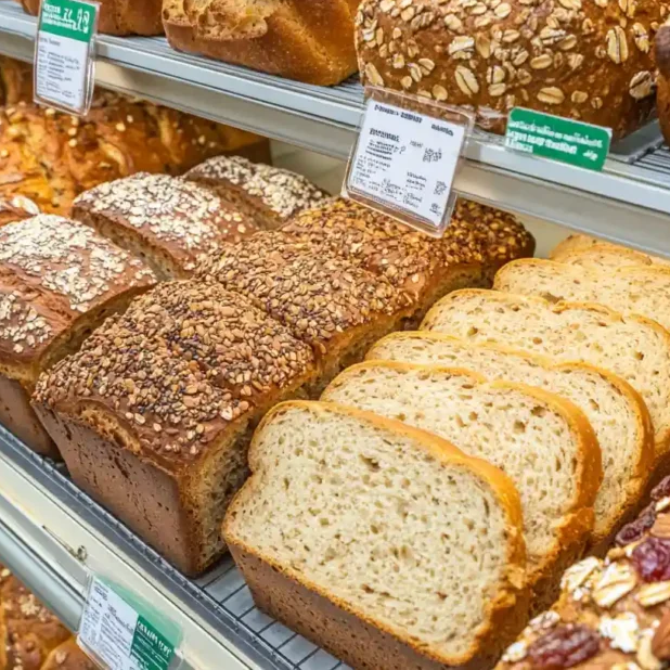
<question>Along the viewing direction, how far away is the bread slice at (563, 383)? Roughly is fine.</question>
<answer>The bread slice at (563, 383) sits about 51 cm away.</answer>
<question>I need the length of the bread slice at (563, 383). Roughly is fine.</question>
<answer>About 11 cm, I think.</answer>
